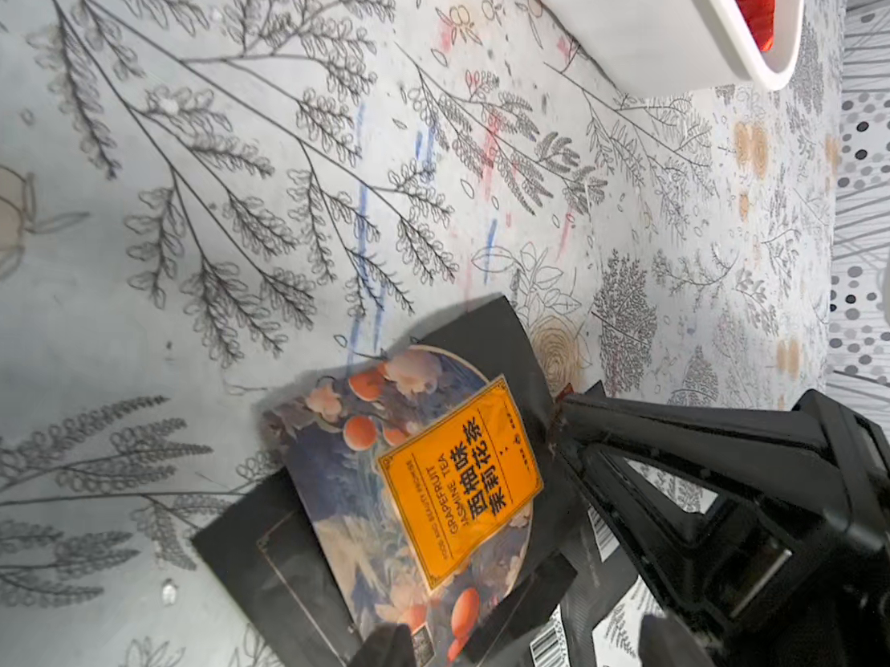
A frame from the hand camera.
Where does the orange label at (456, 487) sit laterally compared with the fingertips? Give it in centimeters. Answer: 1.7 cm left
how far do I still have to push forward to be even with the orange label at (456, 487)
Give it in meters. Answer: Around 0.055 m
